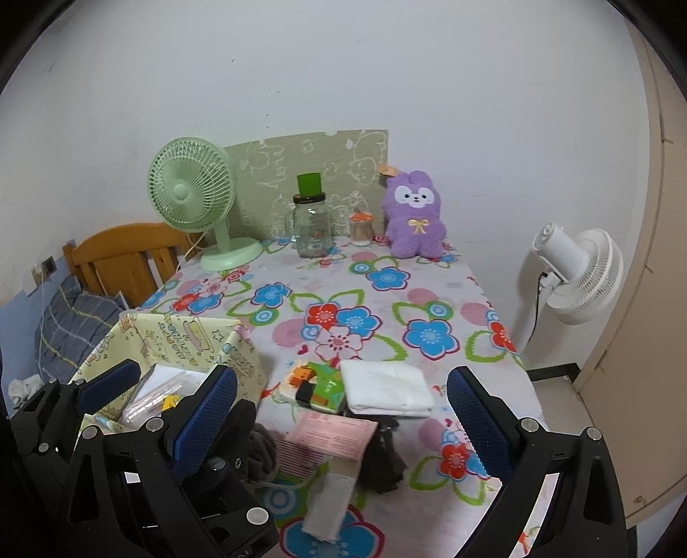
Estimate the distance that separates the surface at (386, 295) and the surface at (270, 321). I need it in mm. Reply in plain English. Straight line: 196 millimeters.
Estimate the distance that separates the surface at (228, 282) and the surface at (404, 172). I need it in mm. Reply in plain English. Straight line: 483 millimeters.
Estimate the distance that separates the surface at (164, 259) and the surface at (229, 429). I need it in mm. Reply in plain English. Straight line: 872 millimeters.
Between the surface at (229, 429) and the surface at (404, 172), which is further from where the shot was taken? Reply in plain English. That's the surface at (404, 172).
